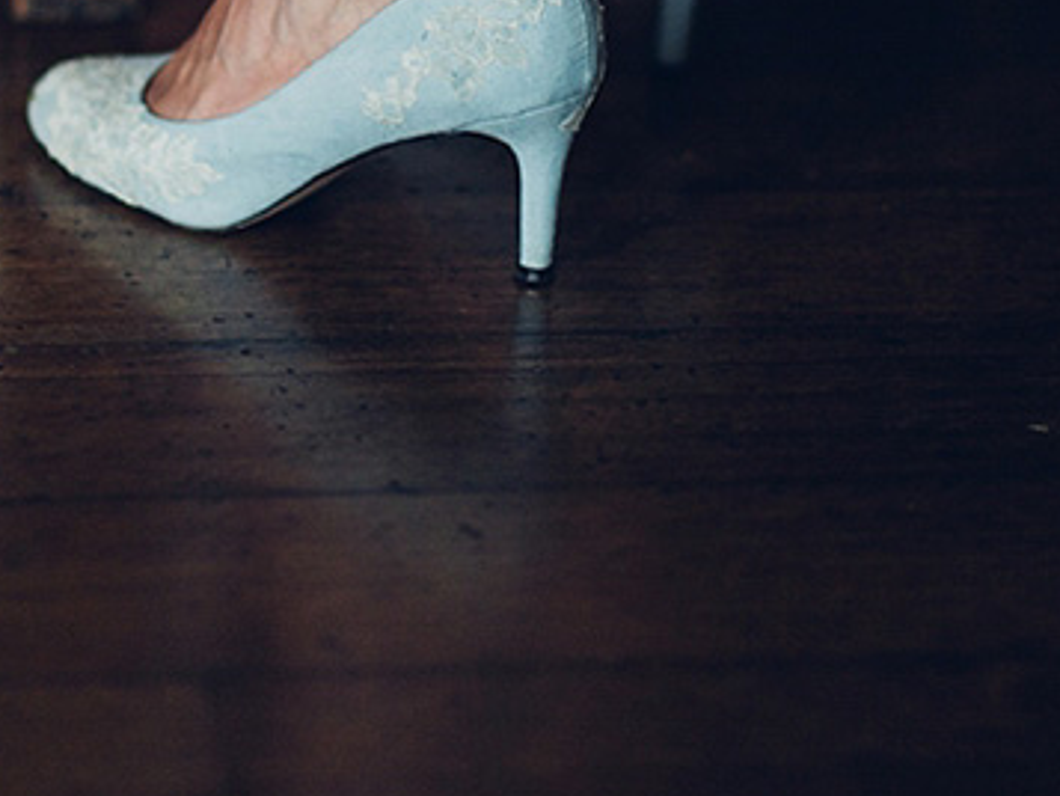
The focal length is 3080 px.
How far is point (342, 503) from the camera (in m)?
1.105
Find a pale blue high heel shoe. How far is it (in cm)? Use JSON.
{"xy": [363, 96], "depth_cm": 119.7}
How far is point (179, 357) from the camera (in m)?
1.179
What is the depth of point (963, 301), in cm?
124.1
